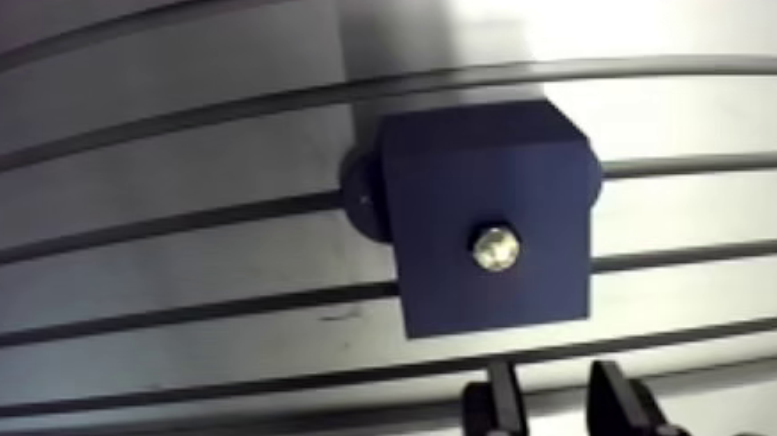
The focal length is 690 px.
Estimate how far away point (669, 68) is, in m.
0.293
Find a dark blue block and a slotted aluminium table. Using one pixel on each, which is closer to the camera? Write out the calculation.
Dark blue block: pixel (475, 166), depth: about 23.6 cm
Slotted aluminium table: pixel (128, 346), depth: about 34.4 cm
Depths: 23.6 < 34.4
Closer to the camera: dark blue block
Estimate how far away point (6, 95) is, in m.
0.269
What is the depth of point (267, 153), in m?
0.298
